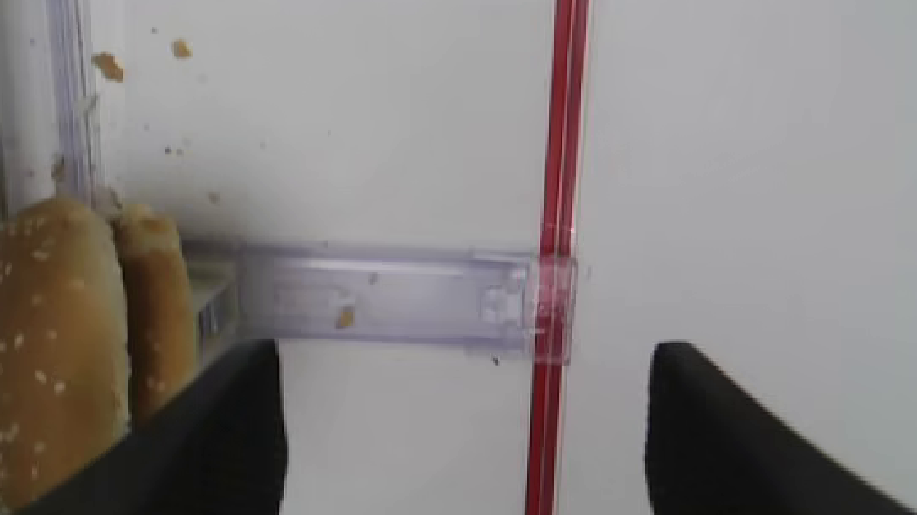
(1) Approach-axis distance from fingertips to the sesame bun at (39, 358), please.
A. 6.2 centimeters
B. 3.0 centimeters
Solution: A
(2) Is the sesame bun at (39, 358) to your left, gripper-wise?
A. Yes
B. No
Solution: A
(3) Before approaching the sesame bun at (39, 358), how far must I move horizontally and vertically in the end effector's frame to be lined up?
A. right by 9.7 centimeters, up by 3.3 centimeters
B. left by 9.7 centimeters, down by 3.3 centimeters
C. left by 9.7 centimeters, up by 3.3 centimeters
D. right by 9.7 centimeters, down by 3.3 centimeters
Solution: B
